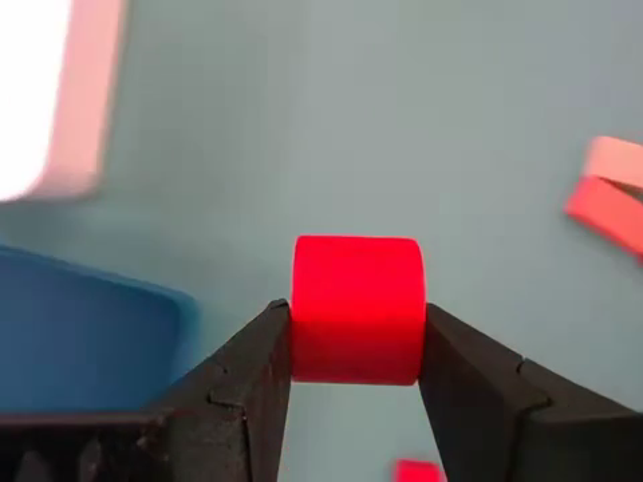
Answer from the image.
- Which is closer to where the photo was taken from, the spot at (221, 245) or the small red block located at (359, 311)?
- the small red block located at (359, 311)
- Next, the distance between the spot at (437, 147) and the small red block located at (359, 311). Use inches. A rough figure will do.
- 10 in
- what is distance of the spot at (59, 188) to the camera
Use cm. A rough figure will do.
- 25 cm
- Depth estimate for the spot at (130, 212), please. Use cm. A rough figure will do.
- 30 cm
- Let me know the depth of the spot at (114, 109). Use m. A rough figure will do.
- 0.30 m
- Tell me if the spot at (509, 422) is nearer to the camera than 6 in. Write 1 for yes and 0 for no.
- 1
